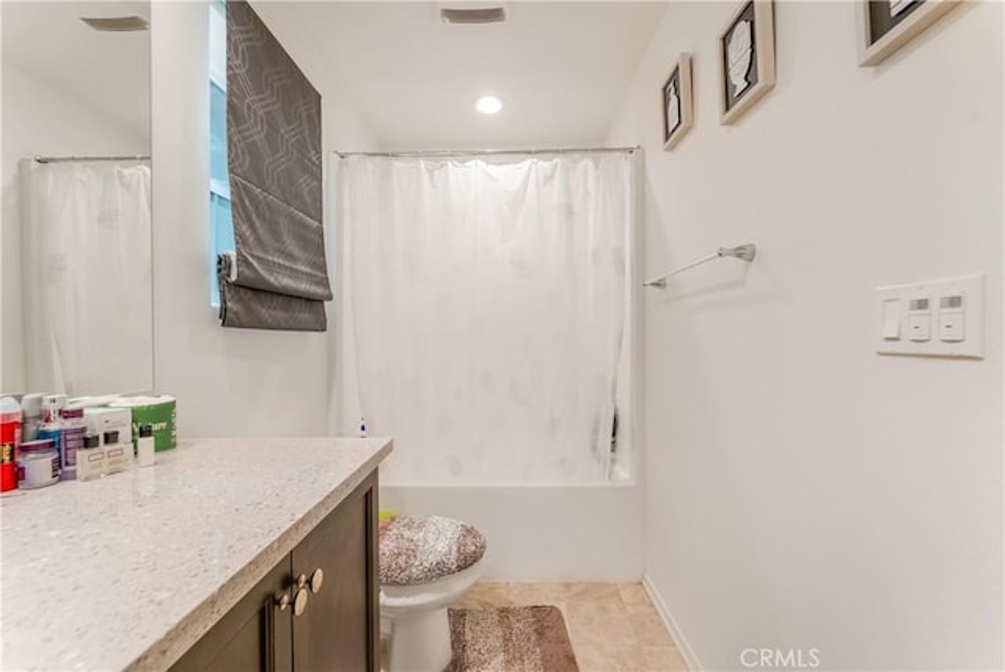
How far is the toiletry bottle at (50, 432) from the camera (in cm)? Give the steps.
Edges: (63, 395), (60, 479)
Actual span: about 14.8 cm
Span in the image = sqrt((63 - 60)^2 + (479 - 395)^2) = 84 px
Focal length: about 450 px
Depth = focal length * actual span / span in the image = 450 * 14.8 / 84 = 79.3 cm
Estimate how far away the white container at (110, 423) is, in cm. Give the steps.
Edges: (85, 424), (132, 424)
Actual span: about 8.8 cm
Span in the image = 132 - 85 = 47 px
Depth = focal length * actual span / span in the image = 450 * 8.8 / 47 = 84.3 cm
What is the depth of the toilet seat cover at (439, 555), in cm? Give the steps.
Edges: (378, 550), (486, 550)
Actual span: about 35.4 cm
Span in the image = 486 - 378 = 108 px
Depth = focal length * actual span / span in the image = 450 * 35.4 / 108 = 147.5 cm
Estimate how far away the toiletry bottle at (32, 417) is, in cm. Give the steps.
Edges: (32, 392), (32, 439)
Actual span: about 8.2 cm
Span in the image = 439 - 392 = 47 px
Depth = focal length * actual span / span in the image = 450 * 8.2 / 47 = 78.5 cm
